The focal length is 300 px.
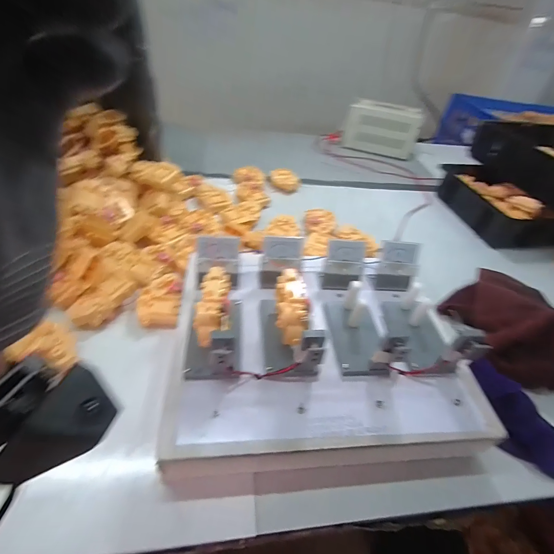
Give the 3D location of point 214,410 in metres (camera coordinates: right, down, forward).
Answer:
(-0.068, 0.146, 0.333)

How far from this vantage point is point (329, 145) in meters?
1.138

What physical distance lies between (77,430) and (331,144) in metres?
1.195

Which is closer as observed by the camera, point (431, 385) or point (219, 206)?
point (431, 385)

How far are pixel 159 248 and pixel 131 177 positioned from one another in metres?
0.178

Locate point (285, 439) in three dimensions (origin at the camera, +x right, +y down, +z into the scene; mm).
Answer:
(9, 176, 328)

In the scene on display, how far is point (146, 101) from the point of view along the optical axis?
58.7 centimetres

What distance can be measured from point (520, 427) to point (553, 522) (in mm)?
823

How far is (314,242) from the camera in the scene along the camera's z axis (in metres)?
0.657

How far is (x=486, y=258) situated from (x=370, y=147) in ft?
1.896

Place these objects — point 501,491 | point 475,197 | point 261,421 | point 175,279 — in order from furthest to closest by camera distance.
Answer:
point 475,197, point 175,279, point 501,491, point 261,421

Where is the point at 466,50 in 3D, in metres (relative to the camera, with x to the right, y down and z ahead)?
(1.270, -1.520, 2.035)

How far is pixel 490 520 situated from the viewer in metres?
0.920

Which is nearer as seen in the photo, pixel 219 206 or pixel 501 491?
pixel 501 491

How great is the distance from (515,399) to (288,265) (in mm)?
367

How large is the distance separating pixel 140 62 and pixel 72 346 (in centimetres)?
50.8

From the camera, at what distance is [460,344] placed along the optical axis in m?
0.370

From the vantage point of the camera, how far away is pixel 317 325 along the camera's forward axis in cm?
43.5

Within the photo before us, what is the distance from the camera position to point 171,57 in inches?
42.39

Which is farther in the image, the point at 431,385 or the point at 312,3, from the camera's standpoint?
the point at 312,3

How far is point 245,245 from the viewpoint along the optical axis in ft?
1.965

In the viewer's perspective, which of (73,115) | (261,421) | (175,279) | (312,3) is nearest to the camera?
(261,421)

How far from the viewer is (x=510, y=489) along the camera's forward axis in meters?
0.376
